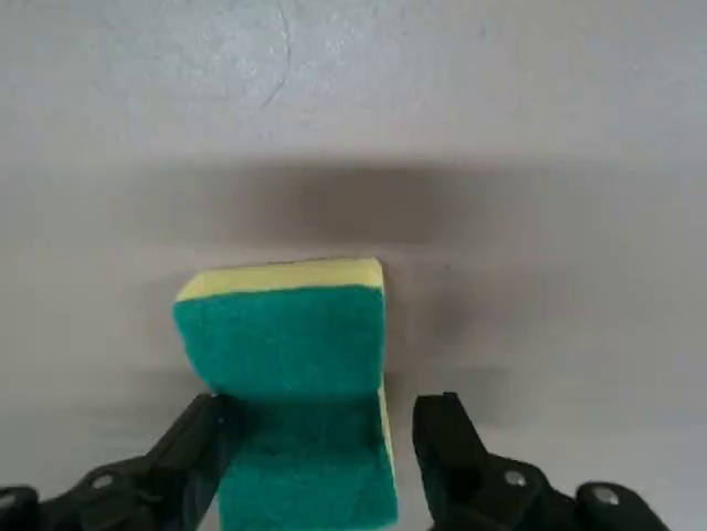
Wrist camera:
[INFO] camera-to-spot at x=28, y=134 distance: 5.4 in
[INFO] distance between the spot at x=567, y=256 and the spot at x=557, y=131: 1.7 in
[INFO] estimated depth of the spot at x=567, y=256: 6.1 in
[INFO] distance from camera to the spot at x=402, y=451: 6.9 in
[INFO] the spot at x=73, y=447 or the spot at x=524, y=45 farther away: The spot at x=73, y=447
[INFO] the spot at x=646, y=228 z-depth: 6.0 in
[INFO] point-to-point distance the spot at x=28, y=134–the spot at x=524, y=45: 6.4 in
